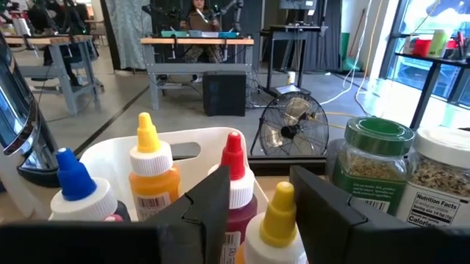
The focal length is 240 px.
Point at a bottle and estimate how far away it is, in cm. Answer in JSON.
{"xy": [154, 177], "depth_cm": 15.7}
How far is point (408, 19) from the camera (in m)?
3.898
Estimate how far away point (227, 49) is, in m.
3.107
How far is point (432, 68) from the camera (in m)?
2.175
